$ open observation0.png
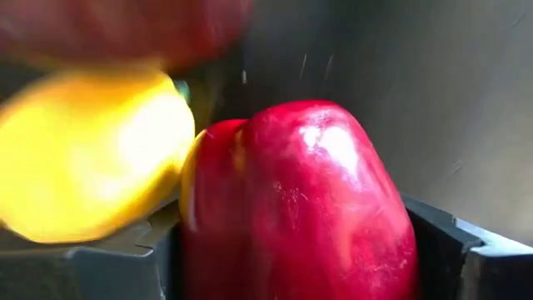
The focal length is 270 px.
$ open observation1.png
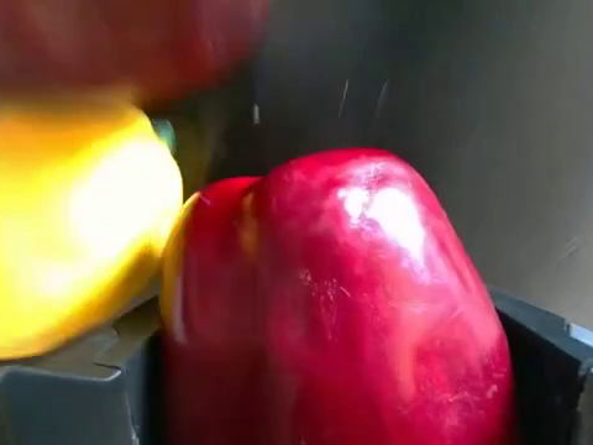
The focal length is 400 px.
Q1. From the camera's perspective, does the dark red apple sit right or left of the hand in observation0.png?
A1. left

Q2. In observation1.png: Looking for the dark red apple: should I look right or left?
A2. left

